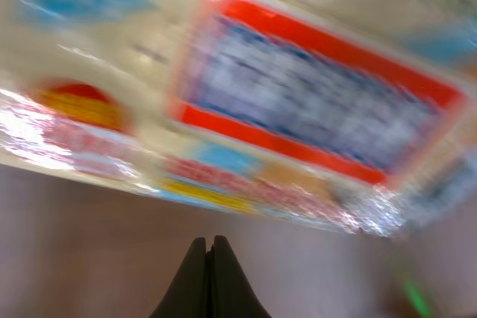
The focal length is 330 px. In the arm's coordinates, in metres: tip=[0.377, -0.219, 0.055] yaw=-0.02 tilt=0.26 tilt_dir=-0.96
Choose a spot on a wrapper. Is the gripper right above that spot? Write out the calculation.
Wrapper: pixel (275, 87)
Going straight down, the gripper lands at: (190, 129)
Gap right in the picture ≈ 0.036 m
Gap up in the picture ≈ 0.019 m
Picture right, in the arm's axes = (cos(yaw), sin(yaw)) = (cos(-0.02), sin(-0.02)) = (1.000, -0.020)
Picture up, in the arm's axes = (-sin(yaw), cos(yaw)) = (0.020, 1.000)
Move = gap right × picture right + gap up × picture up = 0.036 × (1.000, -0.020) + 0.019 × (0.020, 1.000) = (0.036, 0.018) m
Goal = tip + move = (0.377, -0.219) + (0.036, 0.018) = (0.413, -0.201) m
Length of the move = √(0.036² + 0.018²) = 0.040 m
Lined up (within 0.02 m)? 0.040 ≥ 0.02, so no
